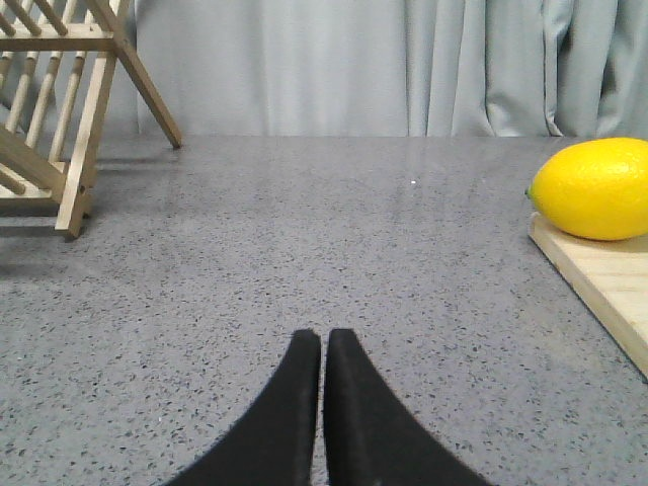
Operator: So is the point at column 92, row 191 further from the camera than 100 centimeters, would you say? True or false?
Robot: false
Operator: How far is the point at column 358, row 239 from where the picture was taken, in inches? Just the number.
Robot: 15
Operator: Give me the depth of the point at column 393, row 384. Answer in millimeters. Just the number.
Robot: 234
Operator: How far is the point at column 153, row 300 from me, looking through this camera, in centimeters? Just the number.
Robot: 30
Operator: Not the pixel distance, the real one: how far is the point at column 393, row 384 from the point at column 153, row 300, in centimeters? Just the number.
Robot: 15
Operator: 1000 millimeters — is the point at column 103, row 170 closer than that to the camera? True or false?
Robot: true
